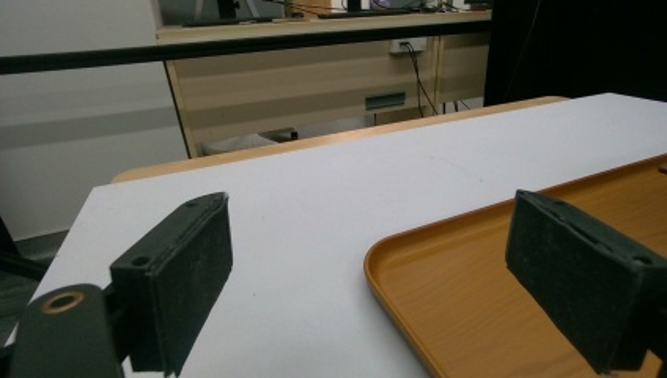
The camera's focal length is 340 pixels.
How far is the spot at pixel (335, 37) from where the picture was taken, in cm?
108.7
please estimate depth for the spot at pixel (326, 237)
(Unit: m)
0.260
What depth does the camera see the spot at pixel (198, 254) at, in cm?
8.0
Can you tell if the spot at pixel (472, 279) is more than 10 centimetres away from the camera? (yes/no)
Yes
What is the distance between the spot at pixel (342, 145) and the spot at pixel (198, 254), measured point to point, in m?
0.362
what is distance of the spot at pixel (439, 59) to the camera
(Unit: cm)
153.8
